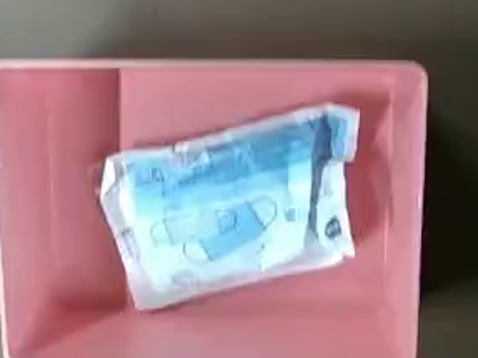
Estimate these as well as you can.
Q: how big is the packet lengthwise
Tell me briefly.
A: around 21.0 centimeters
Q: What's the packet's width? Tell me briefly.
A: Around 13.3 centimeters across.
Q: Tell me the distance from the viewpoint to the pink box. Tell me briefly.
A: 58.2 centimeters or so.
